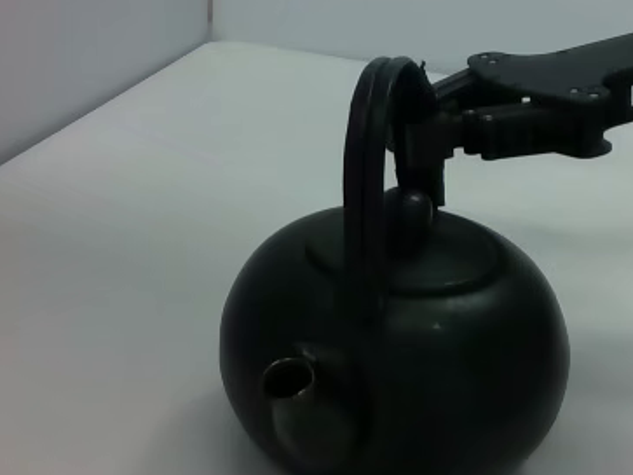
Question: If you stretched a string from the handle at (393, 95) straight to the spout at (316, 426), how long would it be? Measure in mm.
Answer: Close to 120 mm.

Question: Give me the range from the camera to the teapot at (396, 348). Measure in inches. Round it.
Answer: 14 in or so.

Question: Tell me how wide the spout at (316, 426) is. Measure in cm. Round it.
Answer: About 2 cm.

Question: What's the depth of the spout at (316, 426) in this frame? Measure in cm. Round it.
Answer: It's 34 cm away.

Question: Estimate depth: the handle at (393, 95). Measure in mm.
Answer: I'd say 378 mm.

